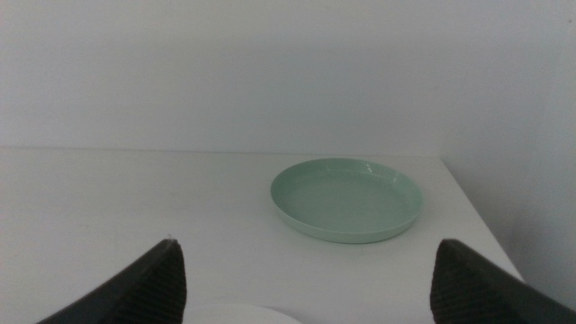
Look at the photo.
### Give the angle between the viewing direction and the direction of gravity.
approx. 65°

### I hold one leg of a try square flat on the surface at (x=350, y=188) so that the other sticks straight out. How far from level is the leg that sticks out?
approx. 89°

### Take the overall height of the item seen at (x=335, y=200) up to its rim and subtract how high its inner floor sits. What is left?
approx. 1.4 cm

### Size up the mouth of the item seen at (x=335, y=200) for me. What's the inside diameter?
approx. 17.5 cm

